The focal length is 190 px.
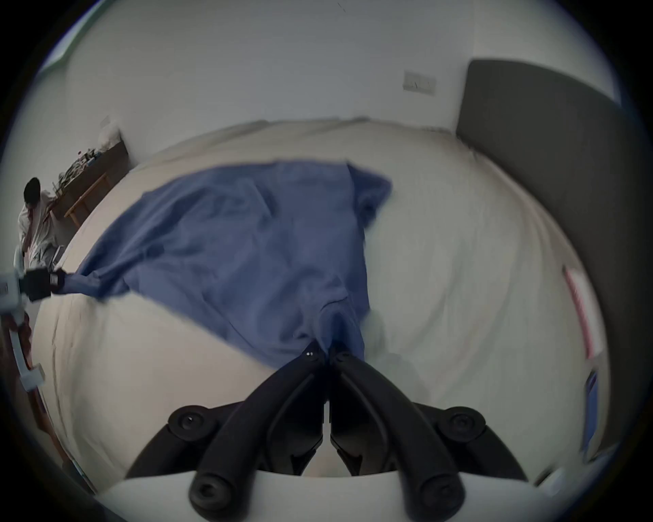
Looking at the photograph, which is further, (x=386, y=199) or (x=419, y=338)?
(x=386, y=199)

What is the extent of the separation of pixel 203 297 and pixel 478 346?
296mm

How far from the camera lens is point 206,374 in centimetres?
13.8

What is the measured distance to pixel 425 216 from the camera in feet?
0.905

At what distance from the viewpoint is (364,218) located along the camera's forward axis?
0.267 m

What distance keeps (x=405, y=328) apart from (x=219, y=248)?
0.774 feet

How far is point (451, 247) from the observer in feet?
0.770

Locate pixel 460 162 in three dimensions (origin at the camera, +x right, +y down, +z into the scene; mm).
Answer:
(426, -317, 467)

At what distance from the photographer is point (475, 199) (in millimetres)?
323

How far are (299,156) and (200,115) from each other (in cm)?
93.7

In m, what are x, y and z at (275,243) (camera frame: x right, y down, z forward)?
(-0.059, -0.021, 0.217)

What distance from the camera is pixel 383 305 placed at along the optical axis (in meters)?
0.185

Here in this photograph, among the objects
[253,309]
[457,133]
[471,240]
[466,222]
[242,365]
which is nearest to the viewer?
[242,365]

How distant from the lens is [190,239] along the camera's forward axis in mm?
234

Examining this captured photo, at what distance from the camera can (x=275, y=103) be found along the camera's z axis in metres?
0.750

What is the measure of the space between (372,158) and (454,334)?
42.1cm

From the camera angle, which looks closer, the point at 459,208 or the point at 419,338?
the point at 419,338

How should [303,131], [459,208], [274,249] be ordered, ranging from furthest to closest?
[303,131], [459,208], [274,249]

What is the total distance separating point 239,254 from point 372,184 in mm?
233

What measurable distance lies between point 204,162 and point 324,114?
66.6cm

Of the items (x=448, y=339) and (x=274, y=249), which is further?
(x=274, y=249)

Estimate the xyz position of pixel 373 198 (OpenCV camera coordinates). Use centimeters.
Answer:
(7.3, -9.9, 28.6)

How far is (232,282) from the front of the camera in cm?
19.1
